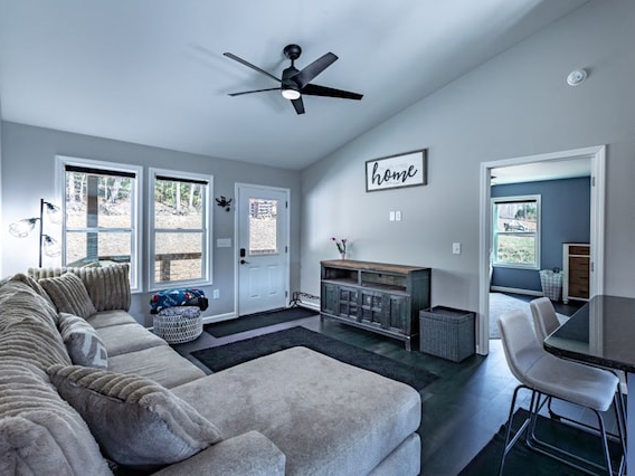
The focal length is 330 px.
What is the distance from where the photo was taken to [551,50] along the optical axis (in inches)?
119

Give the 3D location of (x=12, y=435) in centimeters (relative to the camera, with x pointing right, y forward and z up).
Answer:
(-59, 65, -38)

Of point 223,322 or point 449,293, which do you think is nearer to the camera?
point 449,293

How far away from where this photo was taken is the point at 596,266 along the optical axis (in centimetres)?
276

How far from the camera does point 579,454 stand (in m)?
1.91

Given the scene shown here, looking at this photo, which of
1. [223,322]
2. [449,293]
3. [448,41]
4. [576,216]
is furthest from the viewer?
[576,216]

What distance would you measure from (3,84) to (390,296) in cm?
417

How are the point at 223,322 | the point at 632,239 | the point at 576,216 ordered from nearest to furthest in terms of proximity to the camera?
the point at 632,239, the point at 223,322, the point at 576,216

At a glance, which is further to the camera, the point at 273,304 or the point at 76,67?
the point at 273,304

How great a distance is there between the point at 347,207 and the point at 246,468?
4198 mm

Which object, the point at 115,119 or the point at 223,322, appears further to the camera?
the point at 223,322

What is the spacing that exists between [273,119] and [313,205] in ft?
5.98

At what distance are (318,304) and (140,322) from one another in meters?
2.57

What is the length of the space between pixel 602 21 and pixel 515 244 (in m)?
5.17

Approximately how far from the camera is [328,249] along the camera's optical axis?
5.26 meters

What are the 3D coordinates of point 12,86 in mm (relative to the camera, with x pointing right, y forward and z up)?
(-2638, 2899, 1313)

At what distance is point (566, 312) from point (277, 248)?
16.1ft

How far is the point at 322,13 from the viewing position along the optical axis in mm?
2582

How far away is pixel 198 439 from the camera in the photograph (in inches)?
40.8

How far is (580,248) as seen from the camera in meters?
5.99

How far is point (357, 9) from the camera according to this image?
259 centimetres

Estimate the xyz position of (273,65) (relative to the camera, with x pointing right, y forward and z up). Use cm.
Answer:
(-42, 311, 164)

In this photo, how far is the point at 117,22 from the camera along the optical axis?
2404 millimetres
